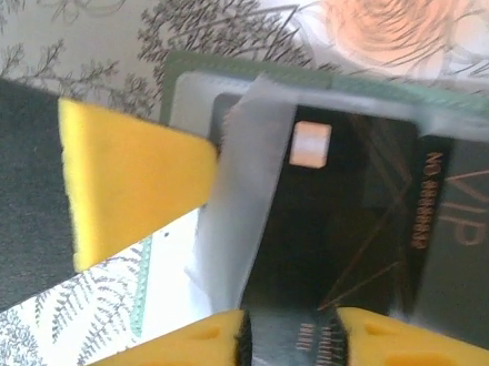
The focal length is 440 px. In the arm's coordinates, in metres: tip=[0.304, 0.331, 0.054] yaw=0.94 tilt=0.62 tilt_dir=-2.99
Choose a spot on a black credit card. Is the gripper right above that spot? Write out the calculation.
Black credit card: at (339, 231)
Where the gripper would land: (339, 290)
Offset right in the image ≈ 0.000 m
Offset up in the image ≈ 0.017 m
Image right, in the arm's axes = (cos(yaw), sin(yaw)) = (cos(0.94), sin(0.94)) = (0.590, 0.808)
Image up, in the arm's axes = (-sin(yaw), cos(yaw)) = (-0.808, 0.590)
Move = offset right * image right + offset up * image up = 0.000 * (0.590, 0.808) + 0.017 * (-0.808, 0.590) = (-0.014, 0.010) m
New position = tip + move = (0.304, 0.331) + (-0.014, 0.010) = (0.290, 0.341) m
Distance to move = sqrt((-0.014)^2 + 0.010^2) = 0.017 m
Lined up (within 0.02 m)? 0.017 < 0.02, so yes
